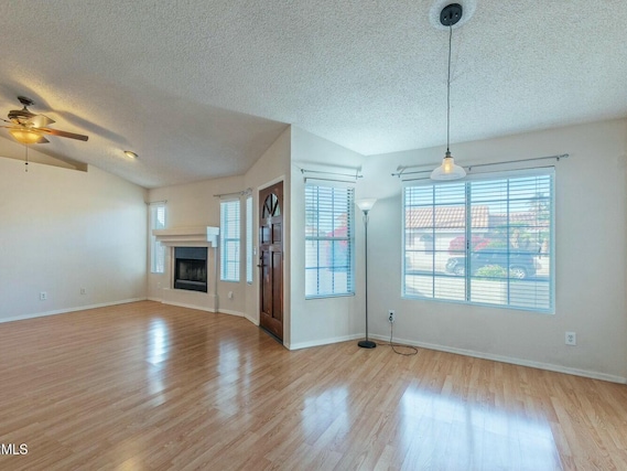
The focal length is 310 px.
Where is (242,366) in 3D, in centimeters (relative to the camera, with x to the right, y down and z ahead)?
(-77, 142, 332)

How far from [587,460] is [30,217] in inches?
304

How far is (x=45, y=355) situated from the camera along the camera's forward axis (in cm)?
350

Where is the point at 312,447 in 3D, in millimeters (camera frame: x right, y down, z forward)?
(-12, 1384, 2027)

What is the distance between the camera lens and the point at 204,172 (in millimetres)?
5815

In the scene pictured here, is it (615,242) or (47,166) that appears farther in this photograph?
(47,166)

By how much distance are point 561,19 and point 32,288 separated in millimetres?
7737

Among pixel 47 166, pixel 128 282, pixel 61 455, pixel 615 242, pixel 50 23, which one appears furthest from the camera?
pixel 128 282

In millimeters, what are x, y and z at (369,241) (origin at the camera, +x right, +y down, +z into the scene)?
(779, 78, 4393)

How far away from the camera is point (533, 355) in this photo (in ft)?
11.5

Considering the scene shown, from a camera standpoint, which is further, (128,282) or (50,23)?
(128,282)

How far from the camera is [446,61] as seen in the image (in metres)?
2.54

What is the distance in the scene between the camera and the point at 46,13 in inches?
95.0

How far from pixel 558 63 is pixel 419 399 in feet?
9.61

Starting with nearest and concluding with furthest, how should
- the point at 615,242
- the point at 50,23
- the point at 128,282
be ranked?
the point at 50,23, the point at 615,242, the point at 128,282

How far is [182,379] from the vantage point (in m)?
2.95

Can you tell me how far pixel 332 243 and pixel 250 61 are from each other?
2.37 m

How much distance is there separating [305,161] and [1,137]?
5532 millimetres

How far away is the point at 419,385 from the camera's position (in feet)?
9.75

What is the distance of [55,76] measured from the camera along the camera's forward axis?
10.8 feet

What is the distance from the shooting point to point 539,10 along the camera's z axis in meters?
2.03

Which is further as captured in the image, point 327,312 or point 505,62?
point 327,312

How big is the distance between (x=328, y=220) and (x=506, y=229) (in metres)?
2.07
